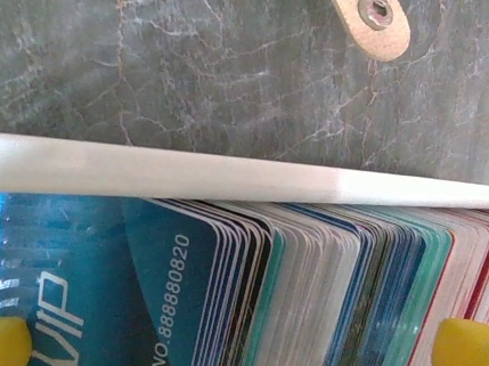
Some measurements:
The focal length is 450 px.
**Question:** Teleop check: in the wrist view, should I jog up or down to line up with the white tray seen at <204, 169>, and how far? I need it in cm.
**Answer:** 4.0 cm up

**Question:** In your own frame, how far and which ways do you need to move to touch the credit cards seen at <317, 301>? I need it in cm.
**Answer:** 1.7 cm to the right, 1.1 cm up and 0.0 cm back

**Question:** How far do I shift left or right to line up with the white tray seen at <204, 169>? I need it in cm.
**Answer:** 0.5 cm to the left

